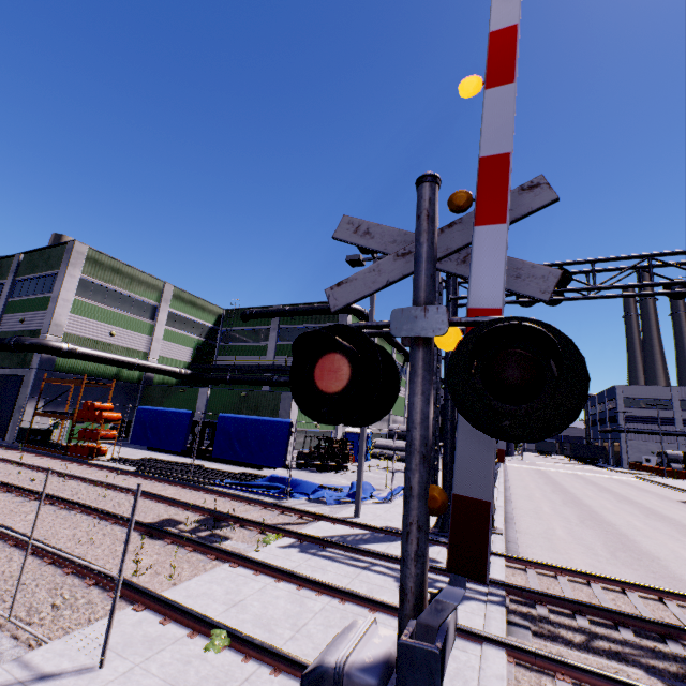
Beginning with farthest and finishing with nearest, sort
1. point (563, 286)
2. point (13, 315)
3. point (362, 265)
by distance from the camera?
point (13, 315) → point (362, 265) → point (563, 286)

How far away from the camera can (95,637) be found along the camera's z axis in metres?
4.61

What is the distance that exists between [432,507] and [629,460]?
81025mm

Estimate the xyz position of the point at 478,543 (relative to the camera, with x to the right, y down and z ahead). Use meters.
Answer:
(0.83, 1.24, 2.11)

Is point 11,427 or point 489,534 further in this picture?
point 11,427

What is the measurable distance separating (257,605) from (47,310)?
2907 centimetres

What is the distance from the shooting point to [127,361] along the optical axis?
2848cm

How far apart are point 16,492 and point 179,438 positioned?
627 centimetres

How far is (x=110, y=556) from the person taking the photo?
23.2 feet

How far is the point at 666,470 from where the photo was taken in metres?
47.5

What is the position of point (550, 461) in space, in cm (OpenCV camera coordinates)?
(3934, 2247, 6506)

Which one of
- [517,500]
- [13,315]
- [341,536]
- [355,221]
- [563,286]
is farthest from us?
[13,315]

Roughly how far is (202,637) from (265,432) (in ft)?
33.0

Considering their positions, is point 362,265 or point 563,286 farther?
point 362,265

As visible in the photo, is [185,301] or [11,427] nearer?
[11,427]

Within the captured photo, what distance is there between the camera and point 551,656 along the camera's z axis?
4.89 meters

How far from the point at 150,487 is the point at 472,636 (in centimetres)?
1255

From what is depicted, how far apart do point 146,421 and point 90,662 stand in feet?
50.9

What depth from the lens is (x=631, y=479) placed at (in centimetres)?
4075

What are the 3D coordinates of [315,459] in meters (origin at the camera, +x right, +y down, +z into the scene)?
(-1.87, 7.96, 23.47)

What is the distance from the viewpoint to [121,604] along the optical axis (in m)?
5.46

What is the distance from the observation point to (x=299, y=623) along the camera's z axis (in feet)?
17.5

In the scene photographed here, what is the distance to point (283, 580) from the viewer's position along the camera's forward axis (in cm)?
671
